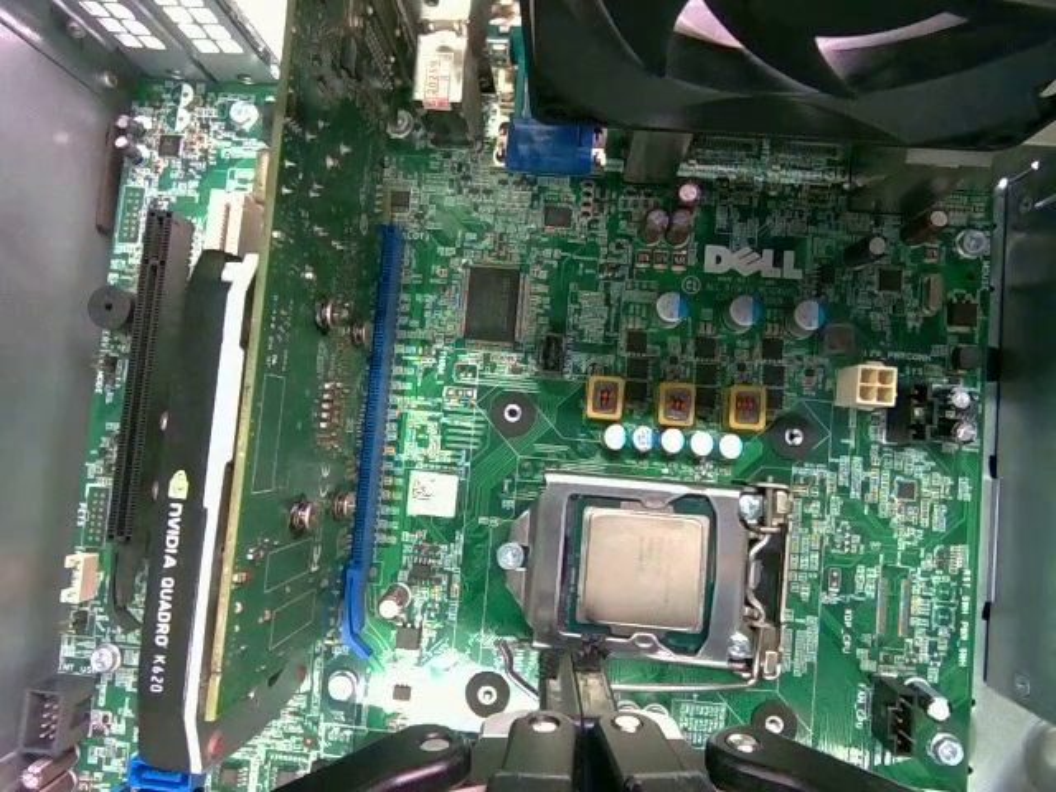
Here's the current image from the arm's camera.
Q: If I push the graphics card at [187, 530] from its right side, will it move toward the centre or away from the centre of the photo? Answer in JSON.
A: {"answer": "away from the centre"}
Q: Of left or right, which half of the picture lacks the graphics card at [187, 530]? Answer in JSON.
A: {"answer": "right"}
